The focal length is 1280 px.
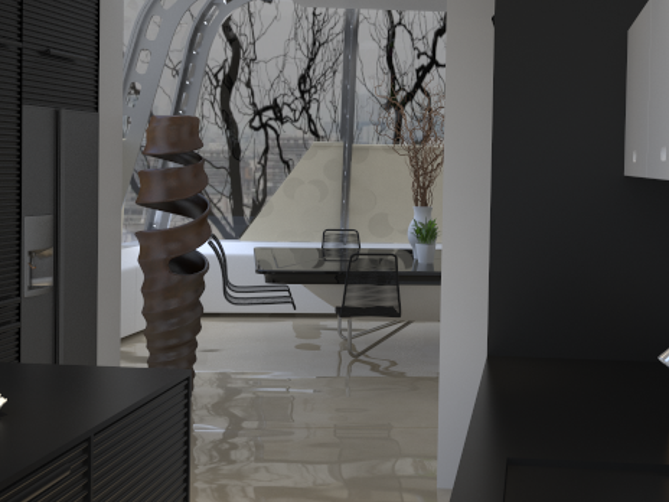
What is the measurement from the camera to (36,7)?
255 inches

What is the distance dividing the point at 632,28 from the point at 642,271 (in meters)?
0.87

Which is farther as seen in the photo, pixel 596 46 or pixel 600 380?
pixel 596 46

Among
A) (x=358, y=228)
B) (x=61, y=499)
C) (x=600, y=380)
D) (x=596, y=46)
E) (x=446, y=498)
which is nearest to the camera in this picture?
(x=61, y=499)

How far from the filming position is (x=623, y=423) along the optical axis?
11.3 feet

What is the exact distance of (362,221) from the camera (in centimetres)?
1311

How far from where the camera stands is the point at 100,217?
743cm

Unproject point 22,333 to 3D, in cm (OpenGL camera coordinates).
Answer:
(-154, -41, -641)

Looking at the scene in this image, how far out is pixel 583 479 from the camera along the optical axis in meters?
2.90

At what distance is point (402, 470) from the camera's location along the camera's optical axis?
21.2 feet

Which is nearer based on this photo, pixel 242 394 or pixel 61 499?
pixel 61 499

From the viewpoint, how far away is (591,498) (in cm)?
273

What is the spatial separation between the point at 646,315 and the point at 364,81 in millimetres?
8382

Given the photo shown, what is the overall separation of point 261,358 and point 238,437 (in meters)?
2.89

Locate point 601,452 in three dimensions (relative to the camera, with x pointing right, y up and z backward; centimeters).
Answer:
(65, -49, -309)

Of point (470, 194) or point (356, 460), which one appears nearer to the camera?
point (470, 194)

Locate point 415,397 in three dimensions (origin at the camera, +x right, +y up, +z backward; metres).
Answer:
(0.54, -0.97, -8.49)

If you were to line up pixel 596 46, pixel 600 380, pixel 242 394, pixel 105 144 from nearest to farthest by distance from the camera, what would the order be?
pixel 600 380 < pixel 596 46 < pixel 105 144 < pixel 242 394

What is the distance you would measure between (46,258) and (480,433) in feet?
12.8

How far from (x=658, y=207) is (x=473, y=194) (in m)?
1.59

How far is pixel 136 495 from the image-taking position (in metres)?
3.73

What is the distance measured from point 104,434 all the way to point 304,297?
924cm

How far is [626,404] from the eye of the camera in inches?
146
